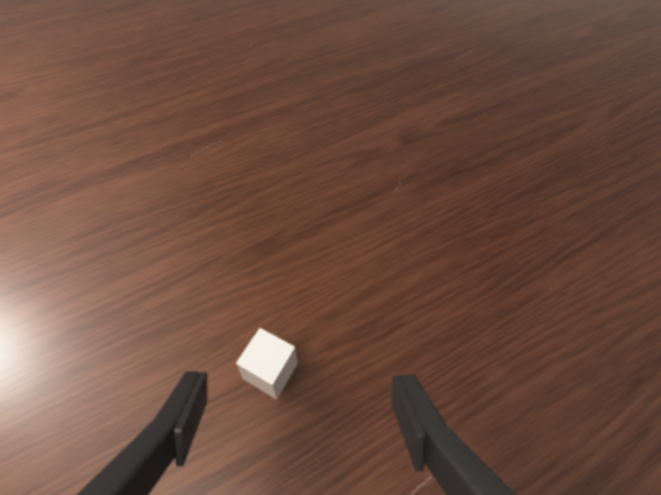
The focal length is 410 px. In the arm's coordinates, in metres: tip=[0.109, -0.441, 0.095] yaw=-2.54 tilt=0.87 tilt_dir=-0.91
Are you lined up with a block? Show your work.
Block: pixel (267, 363)
Spot straight below the gripper: (309, 447)
Offset right in the picture ≈ -0.020 m
Offset up in the picture ≈ 0.033 m
Picture right, in the arm's axes = (cos(yaw), sin(yaw)) = (cos(-2.54), sin(-2.54)) = (-0.824, -0.566)
Picture up, in the arm's axes = (-sin(yaw), cos(yaw)) = (0.566, -0.824)
Move = offset right * picture right + offset up * picture up = -0.020 * (-0.824, -0.566) + 0.033 * (0.566, -0.824) = (0.035, -0.016) m
Target = tip + move = (0.109, -0.441) + (0.035, -0.016) = (0.144, -0.457) m
Distance to move = sqrt(0.035^2 + (-0.016)^2) = 0.038 m
Lined up (within 0.02 m)? 0.038 >= 0.02, so no
